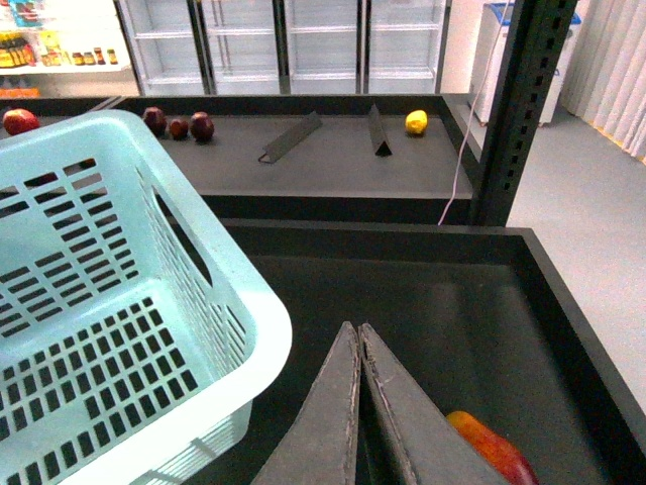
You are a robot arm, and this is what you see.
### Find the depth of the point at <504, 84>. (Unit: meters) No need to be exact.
~0.63 m

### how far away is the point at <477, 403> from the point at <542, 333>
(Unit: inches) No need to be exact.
~7 in

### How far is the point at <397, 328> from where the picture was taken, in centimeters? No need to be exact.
~64 cm

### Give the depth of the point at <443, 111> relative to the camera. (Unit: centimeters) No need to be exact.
~138 cm

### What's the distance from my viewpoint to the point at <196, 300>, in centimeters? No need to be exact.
~33 cm

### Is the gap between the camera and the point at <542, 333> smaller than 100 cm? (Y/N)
Y

